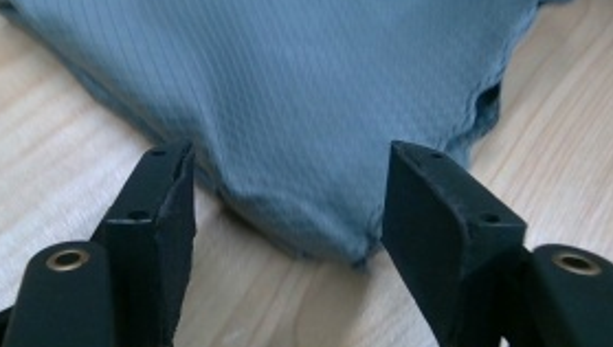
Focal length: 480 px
**Let me know the depth of the surface at (493,75). In inches, please.**
about 5.3 in

**what depth is the surface at (93,222) at
In inches, please.**
about 4.3 in

**What's the depth to the surface at (394,343), in inches?**
about 4.4 in

**Taking the surface at (328,310) as the closer one, how much farther is the surface at (603,80), in inches?**
about 1.8 in

**How far into the scene is the surface at (324,295), counting from the camera, in inches?**
about 4.5 in

**Range to the surface at (137,200), in inches?**
about 2.8 in

